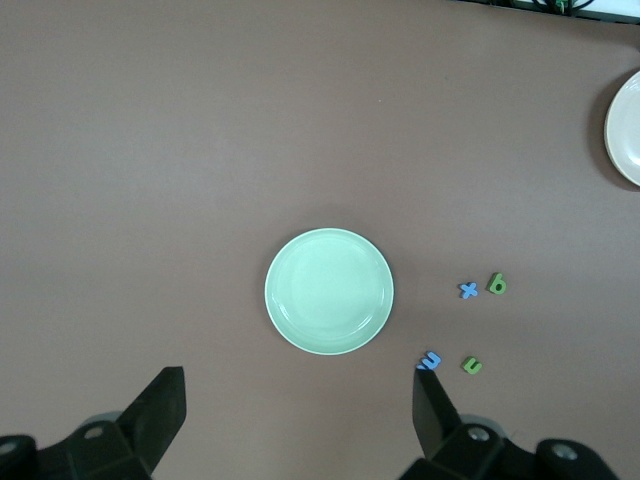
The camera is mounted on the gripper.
From the camera, how far is the pale mint green round plate at (328, 291)? In mm, please. No need to be exact. Format: JSON
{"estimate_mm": 624}
From the camera, how far is the point at (305, 289)? In mm, please. No need to be exact. Format: JSON
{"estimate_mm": 622}
From the camera, how far is the point at (571, 291)? In mm, please. No need to be exact. Format: JSON
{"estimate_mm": 640}
From the camera, how far is the point at (378, 171)? In mm, please. No need to be exact. Format: JSON
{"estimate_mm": 616}
